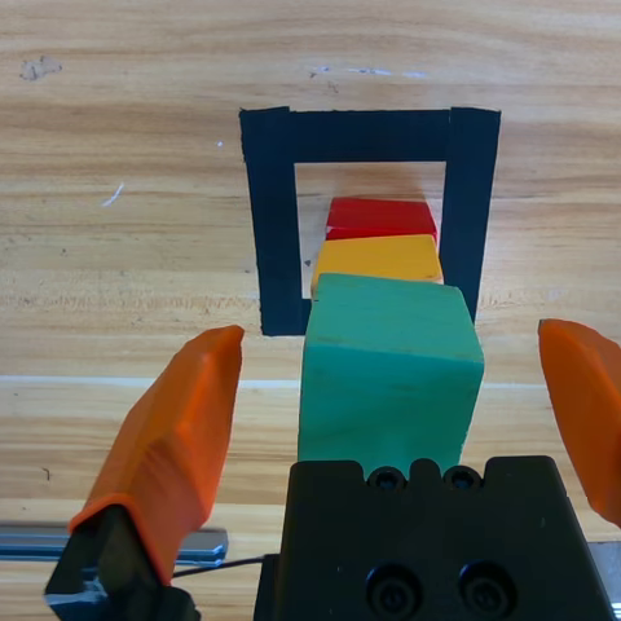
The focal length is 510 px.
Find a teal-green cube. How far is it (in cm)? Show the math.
Pixel: (392, 359)
Edges: (303, 370), (478, 386)
Size in pixels = sqrt((478 - 303)^2 + (386 - 370)^2) = 176 px
Physical size ≈ 3.9 cm
Distance = focal length * physical size / size in pixels = 510 * 3.9 / 176 = 11.3 cm
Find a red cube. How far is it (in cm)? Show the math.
Pixel: (355, 219)
Edges: (329, 218), (432, 220)
Size in pixels = sqrt((432 - 329)^2 + (220 - 218)^2) = 103 px
Physical size ≈ 3.9 cm
Distance = focal length * physical size / size in pixels = 510 * 3.9 / 103 = 19.3 cm
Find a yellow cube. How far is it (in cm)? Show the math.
Pixel: (404, 258)
Edges: (316, 268), (438, 256)
Size in pixels = sqrt((438 - 316)^2 + (268 - 256)^2) = 123 px
Physical size ≈ 3.9 cm
Distance = focal length * physical size / size in pixels = 510 * 3.9 / 123 = 16.2 cm
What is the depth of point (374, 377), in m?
0.114
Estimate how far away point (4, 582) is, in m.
0.348
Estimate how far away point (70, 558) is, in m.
0.073
